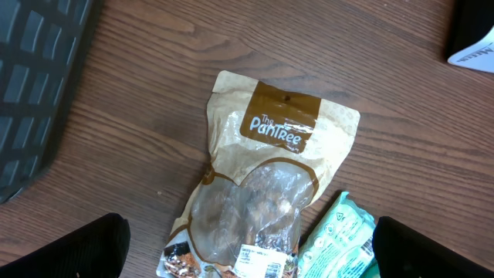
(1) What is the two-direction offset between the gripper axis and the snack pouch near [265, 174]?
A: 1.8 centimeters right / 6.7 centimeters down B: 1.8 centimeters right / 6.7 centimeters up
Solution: A
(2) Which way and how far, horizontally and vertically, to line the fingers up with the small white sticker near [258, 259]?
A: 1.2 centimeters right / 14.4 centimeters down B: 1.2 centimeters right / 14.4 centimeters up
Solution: A
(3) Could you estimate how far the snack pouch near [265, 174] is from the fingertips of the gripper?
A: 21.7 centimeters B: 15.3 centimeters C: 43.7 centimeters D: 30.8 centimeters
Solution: B
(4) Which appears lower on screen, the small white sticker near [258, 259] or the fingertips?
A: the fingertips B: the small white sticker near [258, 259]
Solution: B
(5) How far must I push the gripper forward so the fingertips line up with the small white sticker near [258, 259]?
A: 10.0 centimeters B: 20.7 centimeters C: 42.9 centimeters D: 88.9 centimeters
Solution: A
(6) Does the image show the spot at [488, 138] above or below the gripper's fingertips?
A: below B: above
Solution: B
